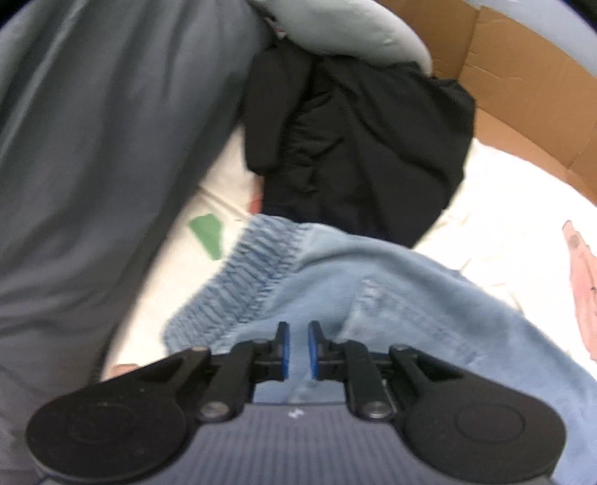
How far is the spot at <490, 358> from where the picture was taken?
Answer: Approx. 19.6 centimetres
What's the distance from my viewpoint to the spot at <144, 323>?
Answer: Approx. 25.5 centimetres
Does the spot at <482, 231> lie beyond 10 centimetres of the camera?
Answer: Yes
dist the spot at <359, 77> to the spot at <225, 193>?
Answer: Approx. 18.7 centimetres
